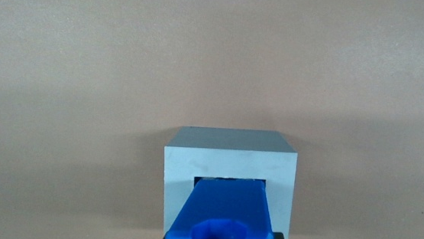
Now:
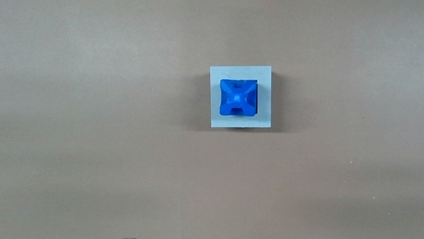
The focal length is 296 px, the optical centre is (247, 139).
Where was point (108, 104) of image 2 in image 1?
out of view
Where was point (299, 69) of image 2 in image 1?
[331, 131]
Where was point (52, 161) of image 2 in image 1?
out of view
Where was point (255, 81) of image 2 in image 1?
[263, 183]
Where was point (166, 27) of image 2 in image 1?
[78, 33]
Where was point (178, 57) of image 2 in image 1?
[104, 96]
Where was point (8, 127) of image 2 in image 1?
out of view
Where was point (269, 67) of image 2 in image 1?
[294, 155]
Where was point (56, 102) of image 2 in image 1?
out of view
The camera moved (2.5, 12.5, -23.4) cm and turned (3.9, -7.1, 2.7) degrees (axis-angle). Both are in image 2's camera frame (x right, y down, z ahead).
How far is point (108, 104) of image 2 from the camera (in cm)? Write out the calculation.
In image 1: out of view, so can't triangulate
Estimated depth ≈ 52.2 cm
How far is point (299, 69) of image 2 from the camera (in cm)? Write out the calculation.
In image 1: (331, 131)
Lens distortion: small
Corrected for the turn = (331, 131) rotated by (-3.9, 7.1, -2.7) degrees = (372, 146)
Shift in y = 146 − 69 = 77 px
Pixels from centre = 146 − 139 = 7 px
Depth = (focal length × move down − pixels from centre × move ahead) ÷ shift = (296 × 12.5 − 7 × (-23.4)) ÷ 77 = (3700 − (-163.8)) ÷ 77 = 3863.8 ÷ 77 = 50.2 cm
